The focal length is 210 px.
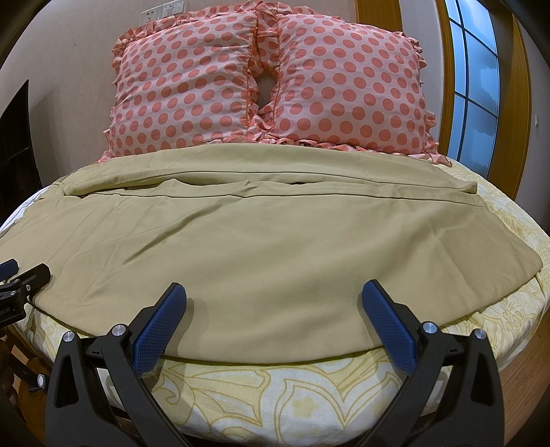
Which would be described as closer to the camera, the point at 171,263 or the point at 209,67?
the point at 171,263

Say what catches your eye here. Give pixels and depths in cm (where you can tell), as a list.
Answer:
- polka-dot pillows [328,86]: 36.5 cm
- bed [309,406]

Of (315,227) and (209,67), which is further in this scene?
(209,67)

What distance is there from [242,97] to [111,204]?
0.372 m

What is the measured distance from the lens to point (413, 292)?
0.106 metres

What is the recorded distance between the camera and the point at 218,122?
0.423 metres

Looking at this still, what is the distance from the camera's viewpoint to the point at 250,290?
0.116 m

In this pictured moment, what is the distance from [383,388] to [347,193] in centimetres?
19.0

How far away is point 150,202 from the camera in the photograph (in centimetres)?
21.2

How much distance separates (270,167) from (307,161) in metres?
0.061

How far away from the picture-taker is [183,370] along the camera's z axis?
75 millimetres

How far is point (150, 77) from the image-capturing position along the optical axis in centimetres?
37.9

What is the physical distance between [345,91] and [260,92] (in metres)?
0.240

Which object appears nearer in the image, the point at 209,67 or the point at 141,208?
the point at 141,208

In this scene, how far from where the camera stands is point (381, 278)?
0.117 meters

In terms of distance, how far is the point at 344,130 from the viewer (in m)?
0.400

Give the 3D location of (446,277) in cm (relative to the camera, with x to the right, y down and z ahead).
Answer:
(12.2, 3.8, 11.1)

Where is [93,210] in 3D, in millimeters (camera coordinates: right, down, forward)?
(-236, -18, 201)
